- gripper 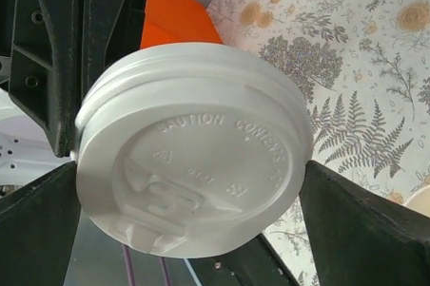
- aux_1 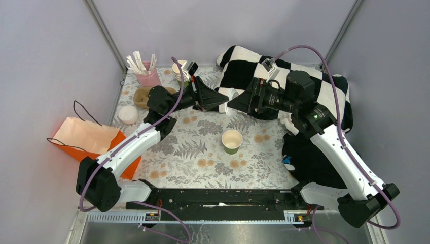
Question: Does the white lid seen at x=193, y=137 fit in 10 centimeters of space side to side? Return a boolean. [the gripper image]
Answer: True

